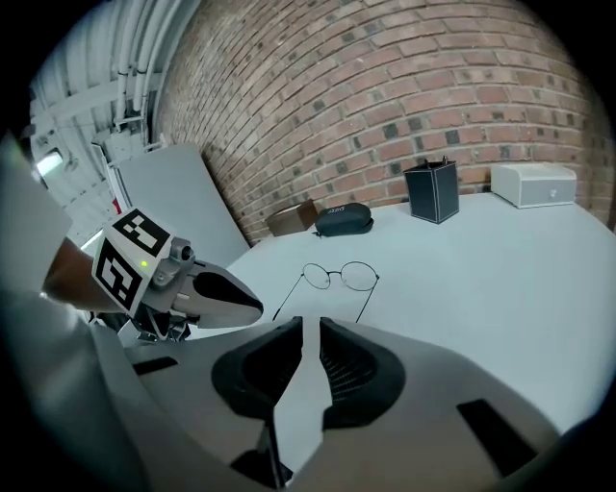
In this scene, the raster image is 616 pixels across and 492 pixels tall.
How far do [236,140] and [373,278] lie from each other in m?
0.88

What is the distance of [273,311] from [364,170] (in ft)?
1.63

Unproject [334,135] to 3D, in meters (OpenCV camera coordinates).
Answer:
(0.078, -0.380, 0.424)

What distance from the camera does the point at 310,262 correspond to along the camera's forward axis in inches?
13.54

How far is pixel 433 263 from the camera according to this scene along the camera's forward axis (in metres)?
0.19

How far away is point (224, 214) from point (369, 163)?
86.3 centimetres

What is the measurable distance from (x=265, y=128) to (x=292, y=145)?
0.533 ft

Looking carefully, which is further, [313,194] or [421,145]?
[313,194]

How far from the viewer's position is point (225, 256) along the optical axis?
835mm

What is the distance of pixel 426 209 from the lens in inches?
10.50

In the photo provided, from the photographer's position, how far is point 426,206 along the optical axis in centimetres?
26.3

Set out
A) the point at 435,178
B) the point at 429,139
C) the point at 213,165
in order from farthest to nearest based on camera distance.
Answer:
the point at 213,165, the point at 429,139, the point at 435,178

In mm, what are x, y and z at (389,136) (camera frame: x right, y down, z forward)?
(237, -336, 350)

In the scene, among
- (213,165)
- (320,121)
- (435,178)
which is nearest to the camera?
(435,178)

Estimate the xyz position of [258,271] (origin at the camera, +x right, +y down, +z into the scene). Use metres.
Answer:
(-0.162, 0.075, 0.424)

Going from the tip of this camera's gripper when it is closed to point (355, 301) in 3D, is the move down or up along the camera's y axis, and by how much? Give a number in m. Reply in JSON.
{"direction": "down", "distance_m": 0.026}

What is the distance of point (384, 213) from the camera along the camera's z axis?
41.2 cm

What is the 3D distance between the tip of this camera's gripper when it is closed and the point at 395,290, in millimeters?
145

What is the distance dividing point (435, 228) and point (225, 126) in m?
1.00

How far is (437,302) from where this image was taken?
0.14 metres

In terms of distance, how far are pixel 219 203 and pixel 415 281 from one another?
1031 millimetres

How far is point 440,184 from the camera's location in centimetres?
21.8

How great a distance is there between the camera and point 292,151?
1.730 ft

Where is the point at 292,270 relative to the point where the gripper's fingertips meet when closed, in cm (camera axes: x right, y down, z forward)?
(-4.0, 0.5, 24.3)

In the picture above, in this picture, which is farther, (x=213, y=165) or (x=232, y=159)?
(x=213, y=165)

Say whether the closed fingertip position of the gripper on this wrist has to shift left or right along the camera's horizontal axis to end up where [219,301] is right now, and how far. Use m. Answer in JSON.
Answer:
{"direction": "left", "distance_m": 0.096}
